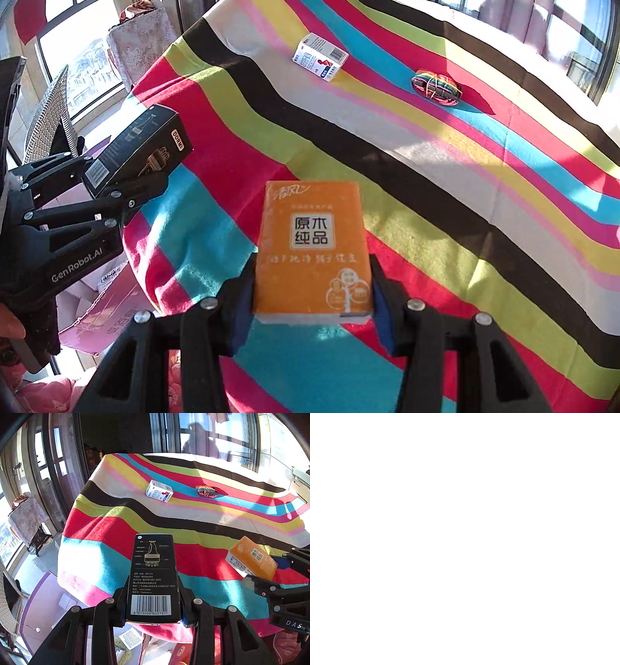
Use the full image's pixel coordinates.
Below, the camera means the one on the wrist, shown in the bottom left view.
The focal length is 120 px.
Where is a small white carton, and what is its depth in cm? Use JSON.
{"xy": [159, 491], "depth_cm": 30.8}
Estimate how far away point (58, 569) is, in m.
0.175
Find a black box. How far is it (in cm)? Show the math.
Location: (153, 576)
Endpoints: (129, 578), (177, 578)
Size in the image = 177 - 129 = 48 px
Physical size ≈ 3.8 cm
Distance from the camera = focal length · physical size / size in the image = 120 · 3.8 / 48 = 9.5 cm
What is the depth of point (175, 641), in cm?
11.1
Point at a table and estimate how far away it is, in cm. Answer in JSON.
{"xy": [193, 525], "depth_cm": 25.8}
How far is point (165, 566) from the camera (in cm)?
9.6
